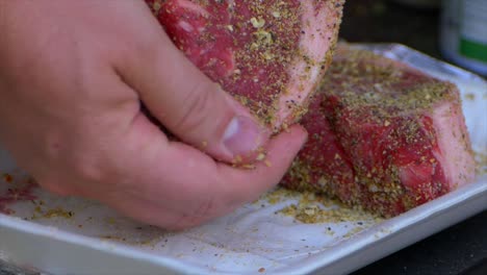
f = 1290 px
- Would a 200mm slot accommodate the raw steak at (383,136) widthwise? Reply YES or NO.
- YES
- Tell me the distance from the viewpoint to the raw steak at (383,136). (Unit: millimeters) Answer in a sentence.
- Along the camera's viewing axis, the raw steak at (383,136) is 666mm out.
